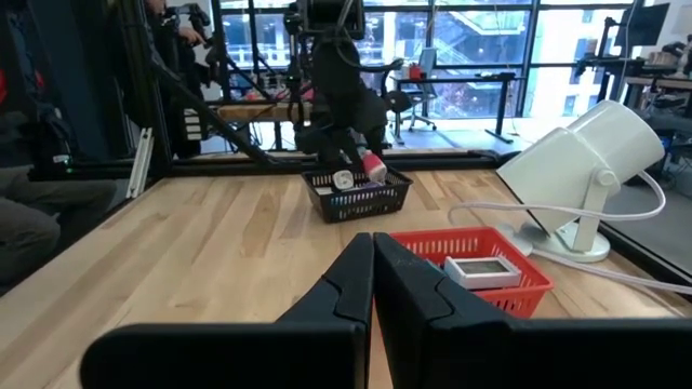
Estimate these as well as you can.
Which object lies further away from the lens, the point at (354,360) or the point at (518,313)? point at (518,313)
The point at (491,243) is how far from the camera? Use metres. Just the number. 0.4
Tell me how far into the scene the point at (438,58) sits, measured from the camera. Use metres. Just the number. 3.8
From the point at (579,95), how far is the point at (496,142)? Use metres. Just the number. 1.3
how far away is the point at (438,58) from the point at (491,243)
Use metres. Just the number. 3.8
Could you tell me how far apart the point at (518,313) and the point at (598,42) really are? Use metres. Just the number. 4.2
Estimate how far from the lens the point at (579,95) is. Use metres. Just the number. 3.8
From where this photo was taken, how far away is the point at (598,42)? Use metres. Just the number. 3.4
